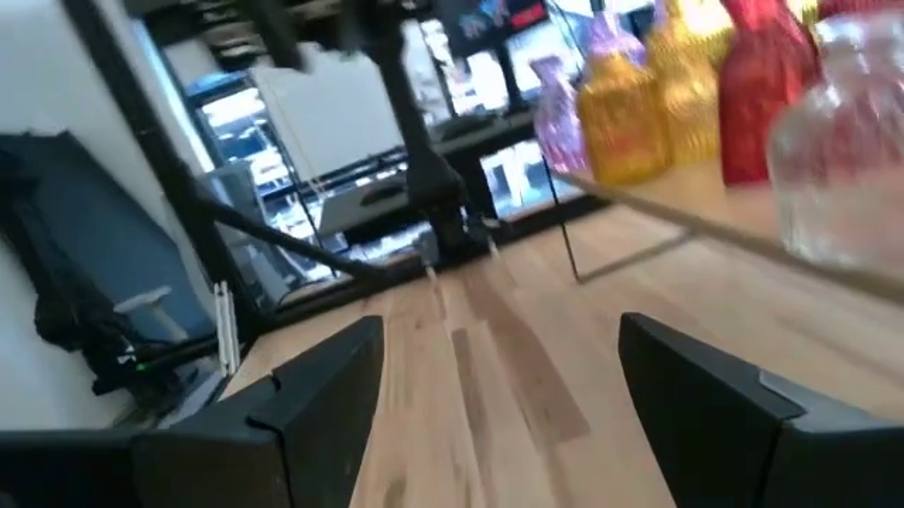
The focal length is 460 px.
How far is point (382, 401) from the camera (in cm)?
46.2
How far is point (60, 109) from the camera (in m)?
2.813
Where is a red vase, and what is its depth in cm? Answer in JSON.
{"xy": [770, 65], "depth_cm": 24.2}
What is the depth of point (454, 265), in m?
0.755
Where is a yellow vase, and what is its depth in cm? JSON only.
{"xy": [619, 112], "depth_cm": 33.1}
